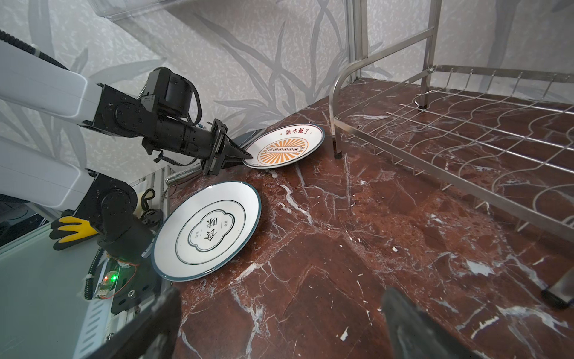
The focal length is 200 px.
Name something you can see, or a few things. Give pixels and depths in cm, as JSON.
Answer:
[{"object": "sunburst plate", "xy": [284, 149], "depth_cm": 49.5}]

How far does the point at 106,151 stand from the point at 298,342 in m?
0.66

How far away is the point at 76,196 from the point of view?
0.880 ft

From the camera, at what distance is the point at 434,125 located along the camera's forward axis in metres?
0.41

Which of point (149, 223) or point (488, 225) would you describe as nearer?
point (488, 225)

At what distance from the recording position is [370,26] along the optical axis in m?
0.64

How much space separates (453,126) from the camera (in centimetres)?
38.9

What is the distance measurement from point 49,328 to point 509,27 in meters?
0.95

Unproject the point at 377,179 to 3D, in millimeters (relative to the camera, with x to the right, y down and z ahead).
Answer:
(169, -2, 347)

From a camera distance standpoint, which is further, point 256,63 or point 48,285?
point 256,63

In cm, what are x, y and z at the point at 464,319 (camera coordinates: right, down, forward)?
(17.5, 12.2, 19.0)

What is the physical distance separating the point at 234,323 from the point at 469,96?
1.983 feet

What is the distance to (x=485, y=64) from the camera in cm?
44.8

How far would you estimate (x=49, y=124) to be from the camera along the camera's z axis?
49.2 centimetres

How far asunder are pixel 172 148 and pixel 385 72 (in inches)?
26.80

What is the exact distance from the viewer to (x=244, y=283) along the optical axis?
0.28 m

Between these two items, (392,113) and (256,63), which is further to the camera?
(256,63)

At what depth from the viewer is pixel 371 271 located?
0.24 metres
